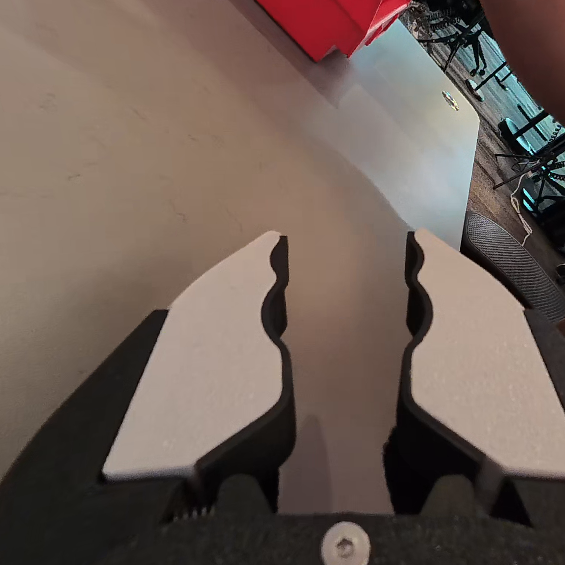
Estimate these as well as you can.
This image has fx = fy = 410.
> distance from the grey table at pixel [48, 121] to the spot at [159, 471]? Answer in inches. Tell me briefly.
Somewhere around 6.9 inches.
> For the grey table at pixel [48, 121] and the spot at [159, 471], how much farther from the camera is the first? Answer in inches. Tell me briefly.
It's 4.9 inches deeper.
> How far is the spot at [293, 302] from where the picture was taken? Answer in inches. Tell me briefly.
It's about 8.6 inches away.
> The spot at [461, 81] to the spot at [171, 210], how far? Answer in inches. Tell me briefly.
Roughly 151.1 inches.
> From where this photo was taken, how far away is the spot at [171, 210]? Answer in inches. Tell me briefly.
It's 8.0 inches away.
